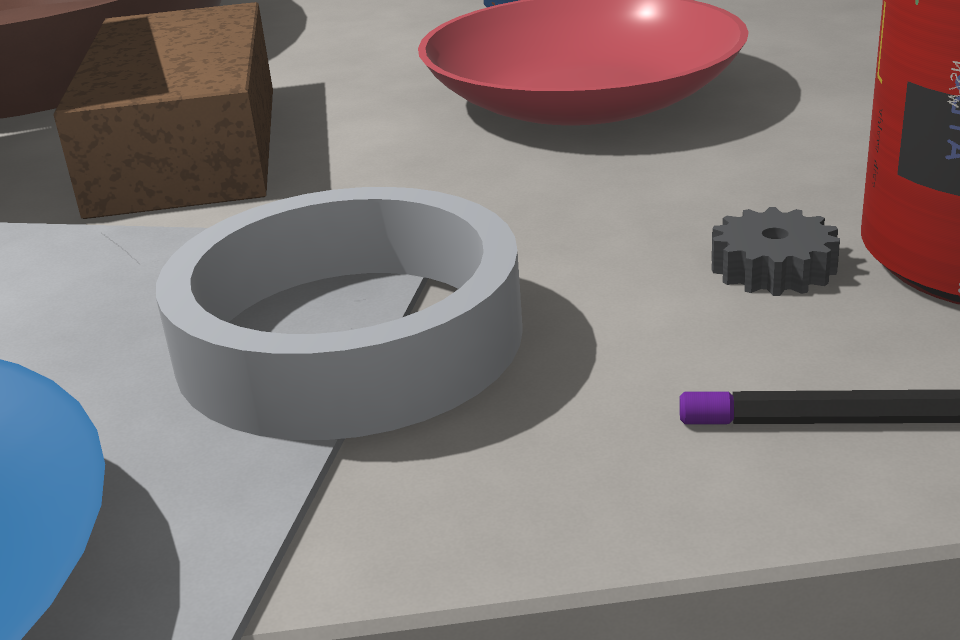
Q: Tell me the width of the gear at [775, 251] in the real world. Round it.
A: around 3 cm
Q: Which is closer to the camera if you compare the bowl at [582, 56] and the gear at [775, 251]?
A: the gear
Q: Out of the roll of tape at [354, 363] and the box at [169, 112], which is closer in?
A: the roll of tape
